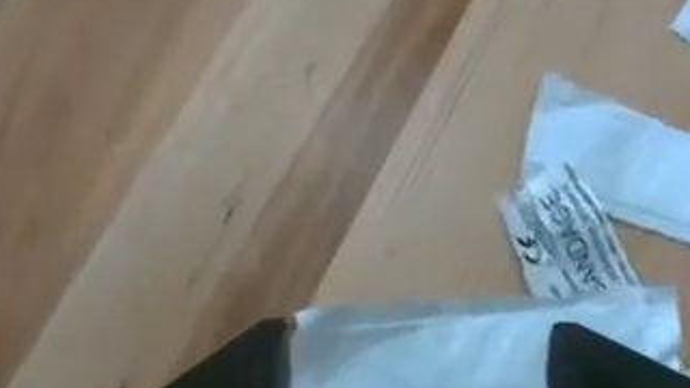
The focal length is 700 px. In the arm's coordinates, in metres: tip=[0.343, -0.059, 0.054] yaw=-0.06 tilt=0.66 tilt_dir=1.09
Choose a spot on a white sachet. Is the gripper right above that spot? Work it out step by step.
White sachet: at (430, 363)
Spot straight below the gripper: (346, 376)
Error right in the picture ~ 0.018 m
Error up in the picture ~ 0.003 m
Picture right, in the arm's axes = (cos(yaw), sin(yaw)) = (cos(-0.06), sin(-0.06)) = (0.998, -0.060)
Picture up, in the arm's axes = (-sin(yaw), cos(yaw)) = (0.060, 0.998)
Move = error right * picture right + error up * picture up = 0.018 * (0.998, -0.060) + 0.003 * (0.060, 0.998) = (0.018, 0.002) m
Target = tip + move = (0.343, -0.059) + (0.018, 0.002) = (0.361, -0.057) m
Length of the move = sqrt(0.018**2 + 0.002**2) = 0.018 m
Lined up (within 0.02 m)? 0.018 < 0.02, so yes
